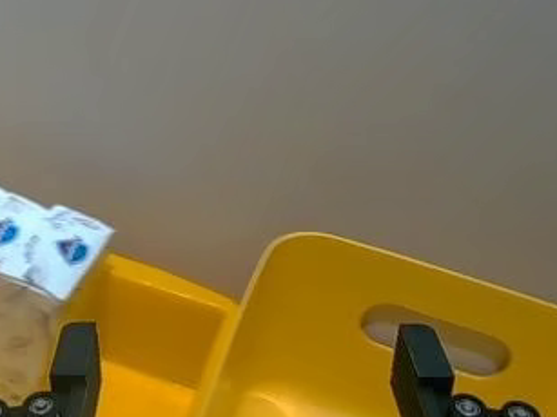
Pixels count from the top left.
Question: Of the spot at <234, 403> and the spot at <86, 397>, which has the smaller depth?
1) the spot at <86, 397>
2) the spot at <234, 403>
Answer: 1)

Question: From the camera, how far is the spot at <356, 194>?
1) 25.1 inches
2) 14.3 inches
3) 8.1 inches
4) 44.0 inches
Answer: 2)

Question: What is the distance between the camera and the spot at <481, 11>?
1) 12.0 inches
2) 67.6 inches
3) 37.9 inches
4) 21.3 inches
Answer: 1)

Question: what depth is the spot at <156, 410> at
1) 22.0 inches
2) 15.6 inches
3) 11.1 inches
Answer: 2)

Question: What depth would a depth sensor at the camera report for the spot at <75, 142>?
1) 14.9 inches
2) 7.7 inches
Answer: 1)

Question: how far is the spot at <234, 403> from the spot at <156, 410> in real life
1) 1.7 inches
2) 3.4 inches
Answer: 1)

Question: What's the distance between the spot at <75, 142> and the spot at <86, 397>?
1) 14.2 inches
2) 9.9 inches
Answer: 2)

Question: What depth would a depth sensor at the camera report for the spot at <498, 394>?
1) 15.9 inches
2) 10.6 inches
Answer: 1)

